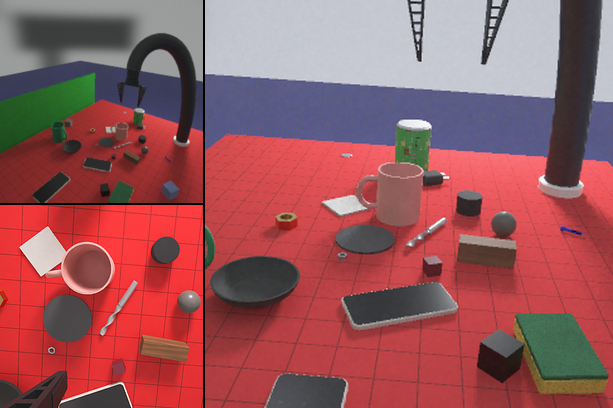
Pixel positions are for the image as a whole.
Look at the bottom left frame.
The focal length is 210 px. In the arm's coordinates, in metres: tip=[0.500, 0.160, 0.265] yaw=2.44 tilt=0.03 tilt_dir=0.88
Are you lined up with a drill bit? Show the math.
Drill bit: pixel (119, 306)
Where the gripper would land: (126, 307)
Offset right in the image ≈ -0.014 m
Offset up in the image ≈ 0.003 m
Image right, in the arm's axes = (cos(yaw), sin(yaw)) = (cos(2.44), sin(2.44)) = (-0.764, 0.645)
Image up, in the arm's axes = (-sin(yaw), cos(yaw)) = (-0.645, -0.764)
Move = offset right × image right + offset up × image up = -0.014 × (-0.764, 0.645) + 0.003 × (-0.645, -0.764) = (0.009, -0.011) m
Target = tip + move = (0.500, 0.160) + (0.009, -0.011) = (0.509, 0.149) m
Distance to move = √(0.009² + (-0.011)²) = 0.014 m
Lined up (within 0.02 m)? 0.014 < 0.02, so yes
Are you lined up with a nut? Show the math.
Nut: pixel (51, 351)
Where the gripper would land: (126, 307)
Offset right in the image ≈ -0.153 m
Offset up in the image ≈ -0.087 m
Image right, in the arm's axes = (cos(yaw), sin(yaw)) = (cos(2.44), sin(2.44)) = (-0.764, 0.645)
Image up, in the arm's axes = (-sin(yaw), cos(yaw)) = (-0.645, -0.764)
Move = offset right × image right + offset up × image up = -0.153 × (-0.764, 0.645) + (-0.087) × (-0.645, -0.764) = (0.173, -0.032) m
Target = tip + move = (0.500, 0.160) + (0.173, -0.032) = (0.673, 0.128) m
Distance to move = √(0.173² + (-0.032)²) = 0.176 m
Lined up (within 0.02 m)? 0.176 ≥ 0.02, so no
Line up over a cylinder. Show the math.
Cylinder: pixel (165, 250)
Where the gripper would land: (126, 307)
Offset right in the image ≈ 0.067 m
Offset up in the image ≈ 0.105 m
Image right, in the arm's axes = (cos(yaw), sin(yaw)) = (cos(2.44), sin(2.44)) = (-0.764, 0.645)
Image up, in the arm's axes = (-sin(yaw), cos(yaw)) = (-0.645, -0.764)
Move = offset right × image right + offset up × image up = 0.067 × (-0.764, 0.645) + 0.105 × (-0.645, -0.764) = (-0.119, -0.037) m
Target = tip + move = (0.500, 0.160) + (-0.119, -0.037) = (0.381, 0.123) m
Distance to move = √((-0.119)² + (-0.037)²) = 0.125 m
Already lined up (within 0.02 m)? 0.125 ≥ 0.02, so no
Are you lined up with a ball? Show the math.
Ball: pixel (189, 301)
Where the gripper would land: (126, 307)
Offset right in the image ≈ 0.108 m
Offset up in the image ≈ 0.014 m
Image right, in the arm's axes = (cos(yaw), sin(yaw)) = (cos(2.44), sin(2.44)) = (-0.764, 0.645)
Image up, in the arm's axes = (-sin(yaw), cos(yaw)) = (-0.645, -0.764)
Move = offset right × image right + offset up × image up = 0.108 × (-0.764, 0.645) + 0.014 × (-0.645, -0.764) = (-0.092, 0.059) m
Target = tip + move = (0.500, 0.160) + (-0.092, 0.059) = (0.408, 0.219) m
Distance to move = √((-0.092)² + 0.059²) = 0.109 m
Lined up (within 0.02 m)? 0.109 ≥ 0.02, so no
